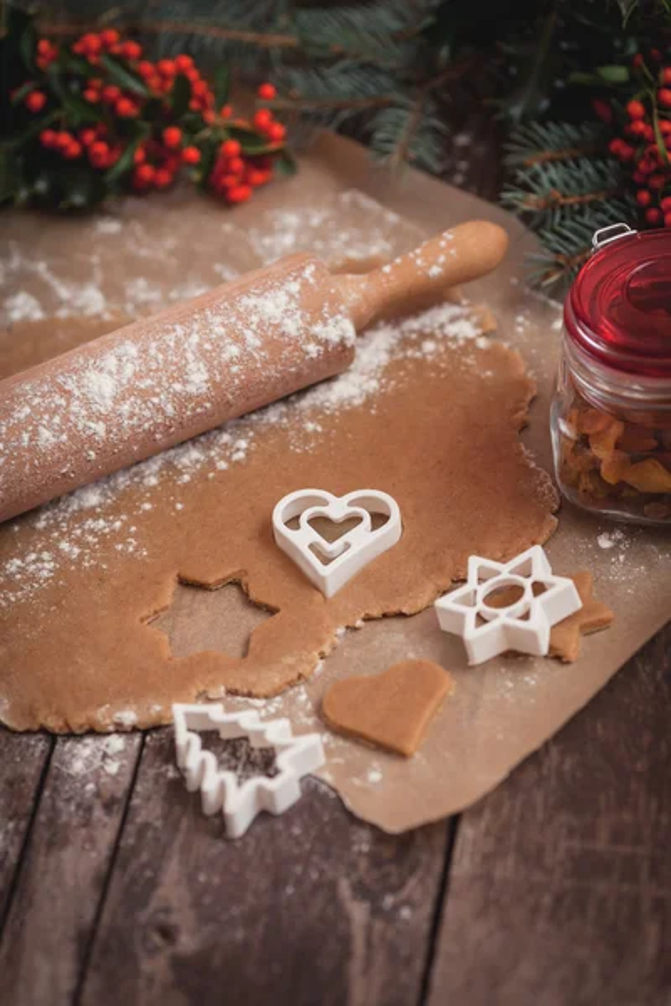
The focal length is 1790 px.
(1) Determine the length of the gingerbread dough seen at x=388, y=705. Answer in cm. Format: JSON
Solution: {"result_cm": 5.3}
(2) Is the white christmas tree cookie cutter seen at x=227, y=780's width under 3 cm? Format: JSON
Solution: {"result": false}
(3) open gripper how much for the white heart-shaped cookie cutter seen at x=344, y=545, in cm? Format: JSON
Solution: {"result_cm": 5.6}
